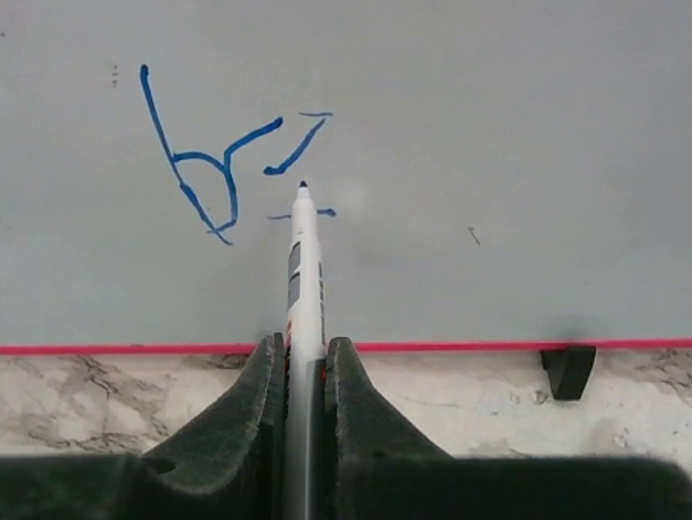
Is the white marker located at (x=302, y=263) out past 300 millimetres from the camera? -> No.
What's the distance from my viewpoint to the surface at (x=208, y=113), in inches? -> Around 7.9 inches.
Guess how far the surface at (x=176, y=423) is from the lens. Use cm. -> 28.2 centimetres.
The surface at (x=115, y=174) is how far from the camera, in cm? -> The depth is 21.3 centimetres.
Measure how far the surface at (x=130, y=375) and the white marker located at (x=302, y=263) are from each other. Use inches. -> Estimated: 6.6 inches.
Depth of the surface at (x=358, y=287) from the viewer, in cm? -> Approximately 26.2 centimetres.
